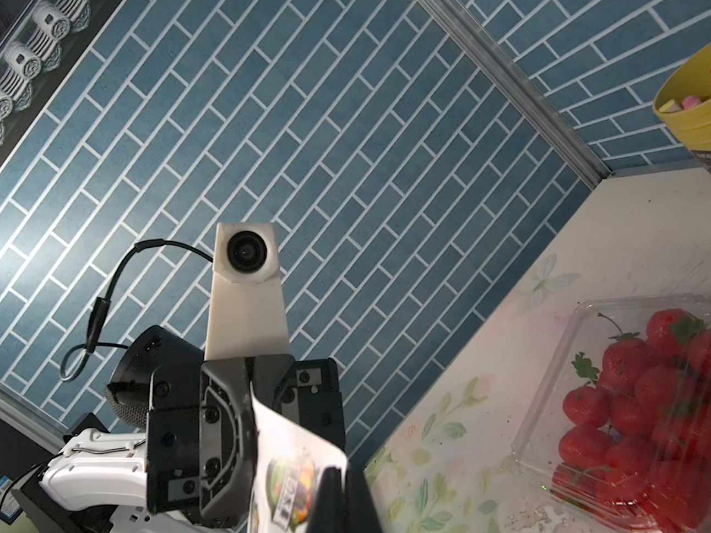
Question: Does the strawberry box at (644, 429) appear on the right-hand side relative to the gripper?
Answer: yes

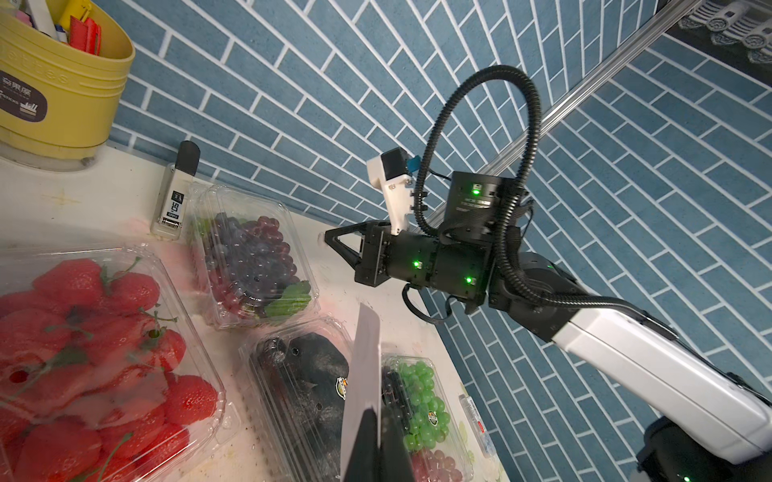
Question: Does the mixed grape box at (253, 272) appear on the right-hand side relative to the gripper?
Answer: no

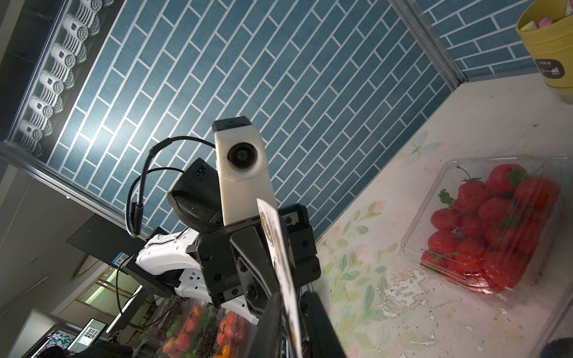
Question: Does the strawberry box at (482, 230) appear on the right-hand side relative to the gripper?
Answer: yes

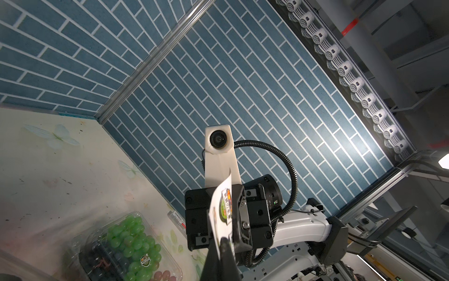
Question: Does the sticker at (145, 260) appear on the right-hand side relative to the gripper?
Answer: no

